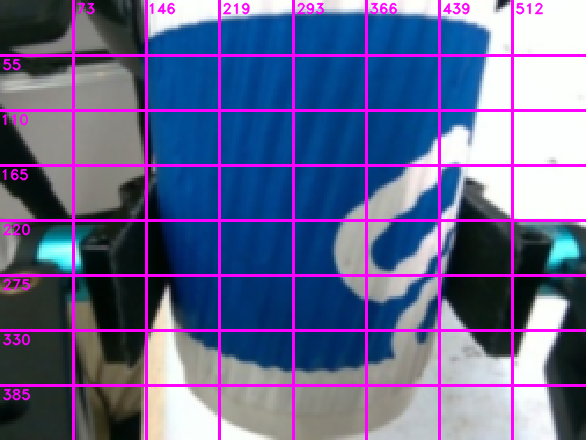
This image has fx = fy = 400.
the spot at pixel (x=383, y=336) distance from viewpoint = 7.9 cm
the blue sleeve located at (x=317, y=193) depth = 6.7 cm
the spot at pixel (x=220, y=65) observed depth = 6.4 cm
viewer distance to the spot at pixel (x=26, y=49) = 143.2 cm
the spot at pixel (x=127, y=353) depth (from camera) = 8.0 cm
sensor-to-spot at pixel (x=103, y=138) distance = 118.5 cm
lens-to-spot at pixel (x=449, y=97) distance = 6.8 cm
